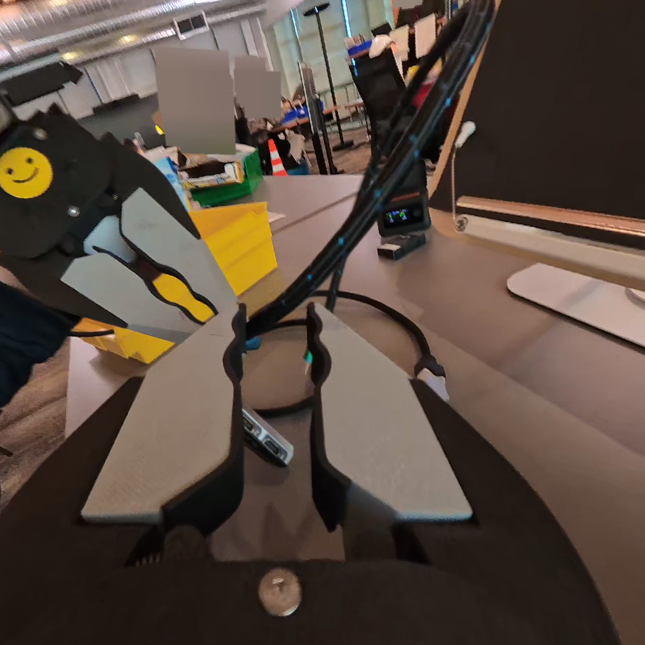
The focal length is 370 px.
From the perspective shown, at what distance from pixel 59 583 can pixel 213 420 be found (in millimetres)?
38

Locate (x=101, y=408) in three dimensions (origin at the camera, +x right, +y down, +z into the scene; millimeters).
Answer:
(-51, 20, 78)

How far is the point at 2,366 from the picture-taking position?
259mm

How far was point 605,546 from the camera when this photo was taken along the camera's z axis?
188 mm

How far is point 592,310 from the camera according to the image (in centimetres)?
32.8

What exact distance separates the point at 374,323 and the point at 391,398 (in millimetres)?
306

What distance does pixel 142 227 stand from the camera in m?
0.18

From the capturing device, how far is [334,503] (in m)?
0.07

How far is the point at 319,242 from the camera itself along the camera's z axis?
2.117ft

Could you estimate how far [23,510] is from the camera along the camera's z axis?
0.06 m

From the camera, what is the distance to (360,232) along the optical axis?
0.359 ft

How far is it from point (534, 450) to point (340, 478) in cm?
21.3

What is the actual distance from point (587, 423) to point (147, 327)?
0.27 meters

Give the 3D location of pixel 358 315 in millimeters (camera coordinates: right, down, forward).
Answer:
(36, -7, 414)

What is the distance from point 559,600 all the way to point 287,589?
39 mm

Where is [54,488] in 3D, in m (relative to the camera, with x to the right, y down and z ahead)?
(-0.049, 0.030, 0.060)

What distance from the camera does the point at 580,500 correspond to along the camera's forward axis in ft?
0.68
